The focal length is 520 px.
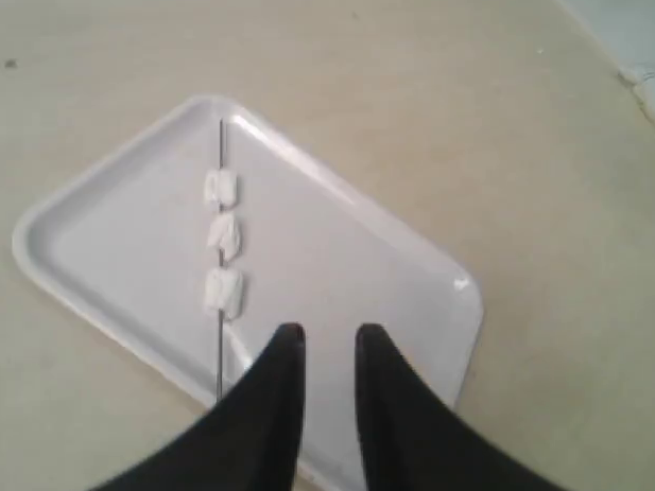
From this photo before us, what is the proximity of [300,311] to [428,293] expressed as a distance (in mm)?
106

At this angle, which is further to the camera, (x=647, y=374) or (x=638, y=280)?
(x=638, y=280)

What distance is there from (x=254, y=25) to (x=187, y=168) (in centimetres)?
18.0

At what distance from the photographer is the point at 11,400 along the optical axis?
9.33 inches

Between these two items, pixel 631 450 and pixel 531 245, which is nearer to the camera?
pixel 631 450

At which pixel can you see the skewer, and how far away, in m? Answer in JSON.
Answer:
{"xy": [220, 356], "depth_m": 0.288}

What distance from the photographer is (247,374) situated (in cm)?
9.2

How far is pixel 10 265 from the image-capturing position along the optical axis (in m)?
0.26

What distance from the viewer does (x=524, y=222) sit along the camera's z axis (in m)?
0.49

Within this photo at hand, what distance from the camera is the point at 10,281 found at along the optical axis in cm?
26.1

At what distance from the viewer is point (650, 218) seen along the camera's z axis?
59.6cm

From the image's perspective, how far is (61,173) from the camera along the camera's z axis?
30.1cm

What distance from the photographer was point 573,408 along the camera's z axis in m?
0.39

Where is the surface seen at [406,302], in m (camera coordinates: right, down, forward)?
(0.055, 0.040, 0.370)

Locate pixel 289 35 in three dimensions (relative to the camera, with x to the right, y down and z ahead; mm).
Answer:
(-35, -191, 468)

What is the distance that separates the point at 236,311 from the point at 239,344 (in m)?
0.02

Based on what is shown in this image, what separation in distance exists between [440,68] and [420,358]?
0.35 metres
